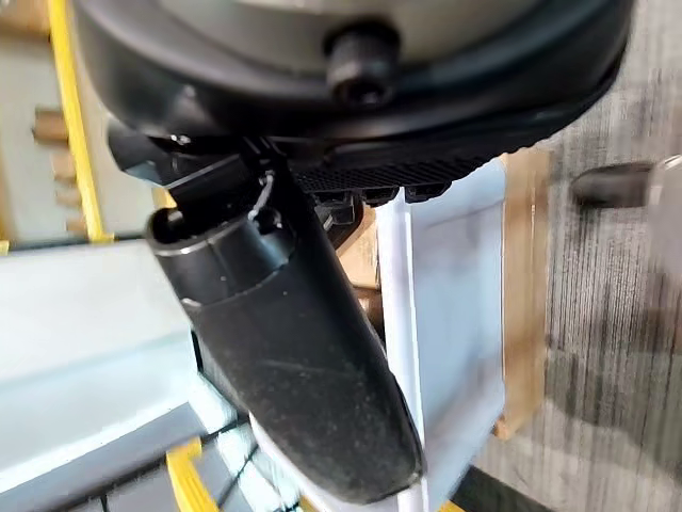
Query: how far is it the surface at (268, 417) to the surface at (191, 308)
Give it in centimeters. Format: JSON
Result: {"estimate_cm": 3.5}
Query: The surface at (400, 218) — depth, in centimeters? Format: JSON
Result: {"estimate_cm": 32.0}
Query: Estimate the camera's range to the surface at (268, 417). Give it in centimeters. Format: JSON
Result: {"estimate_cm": 8.3}
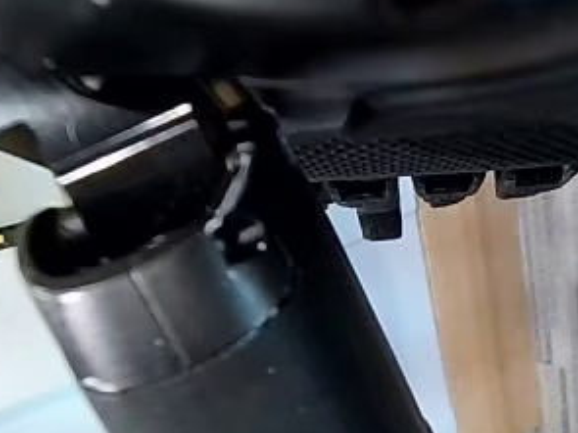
Query: how far is it the surface at (26, 243) to the surface at (216, 418)
Give it in centimeters. Format: JSON
Result: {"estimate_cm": 2.9}
Query: The surface at (361, 85) — depth, in centimeters? Format: JSON
Result: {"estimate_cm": 6.3}
Query: Estimate the camera's range to the surface at (26, 243). Give it in centimeters. Format: JSON
Result: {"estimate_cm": 7.1}
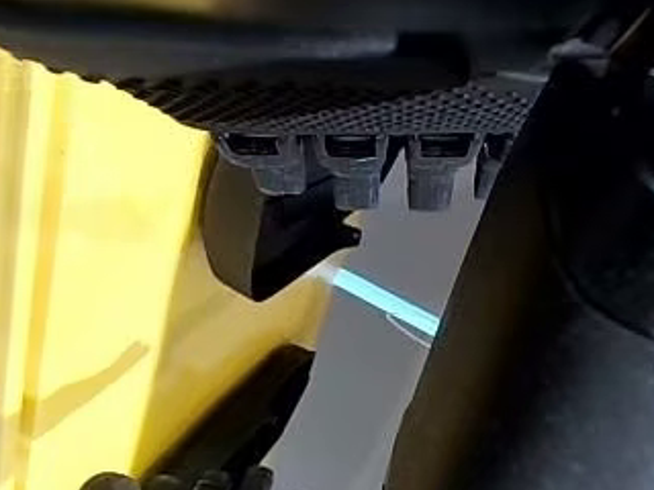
Query: how far is it the surface at (528, 86) to the surface at (372, 160)
Give it in centimeters. Format: JSON
Result: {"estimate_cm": 4.8}
Query: The surface at (372, 160) — depth, in centimeters? Format: JSON
Result: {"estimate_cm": 11.5}
Query: Estimate the camera's range to the surface at (458, 31). Give it in centimeters. Format: JSON
Result: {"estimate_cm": 6.0}
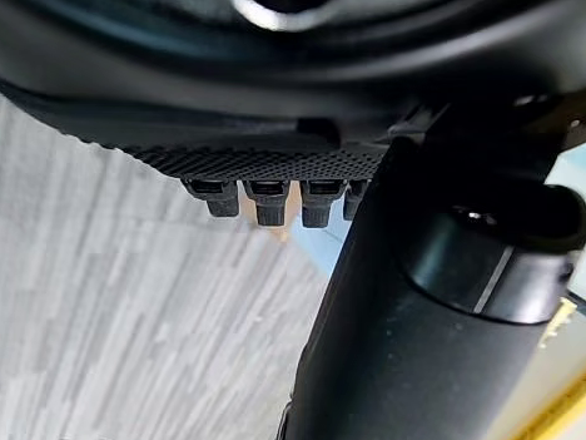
Query: how far is it the surface at (1, 394) to the surface at (92, 380)
Give it in centimeters. Format: JSON
Result: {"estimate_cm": 25.7}
Query: The surface at (1, 394) — depth, in centimeters? Format: JSON
Result: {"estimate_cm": 94.4}
Query: Estimate the camera's range to the surface at (28, 339). Give it in centimeters. Format: JSON
Result: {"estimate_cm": 90.3}
